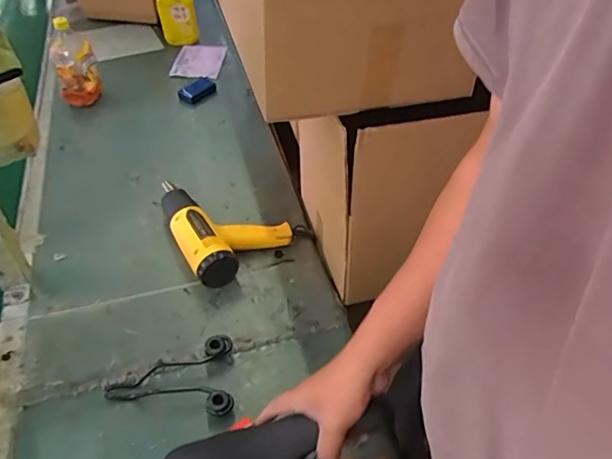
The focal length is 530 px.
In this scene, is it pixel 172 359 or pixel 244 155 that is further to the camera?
pixel 244 155

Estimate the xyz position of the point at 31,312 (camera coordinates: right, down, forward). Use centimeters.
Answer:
(-44.4, 13.4, 87.6)

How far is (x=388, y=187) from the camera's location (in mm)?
727

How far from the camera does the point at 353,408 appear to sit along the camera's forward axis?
0.541 m

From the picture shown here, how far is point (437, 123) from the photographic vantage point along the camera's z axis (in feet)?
2.270

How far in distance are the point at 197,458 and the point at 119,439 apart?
0.211 metres

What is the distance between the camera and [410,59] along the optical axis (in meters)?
0.668

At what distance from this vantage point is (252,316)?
873 mm

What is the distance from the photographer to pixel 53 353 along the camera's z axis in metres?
0.833

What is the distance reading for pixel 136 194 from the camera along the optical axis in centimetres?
108.3

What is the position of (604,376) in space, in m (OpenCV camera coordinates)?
(0.130, 0.064, 0.225)

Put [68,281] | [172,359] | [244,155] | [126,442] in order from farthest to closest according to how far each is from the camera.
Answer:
[244,155]
[68,281]
[172,359]
[126,442]

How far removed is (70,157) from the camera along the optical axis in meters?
1.185

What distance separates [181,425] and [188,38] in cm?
116.9

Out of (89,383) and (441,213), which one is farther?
(89,383)

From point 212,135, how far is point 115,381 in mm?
614

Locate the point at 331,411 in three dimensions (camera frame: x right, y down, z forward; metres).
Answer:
(0.027, 0.185, 0.541)

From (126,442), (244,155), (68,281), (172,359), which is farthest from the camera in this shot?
(244,155)

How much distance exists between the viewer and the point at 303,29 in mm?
581

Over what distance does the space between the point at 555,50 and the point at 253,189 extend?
2.947ft

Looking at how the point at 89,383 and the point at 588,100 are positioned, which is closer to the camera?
the point at 588,100

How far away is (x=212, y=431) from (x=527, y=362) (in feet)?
1.891

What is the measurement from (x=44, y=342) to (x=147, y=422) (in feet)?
0.722
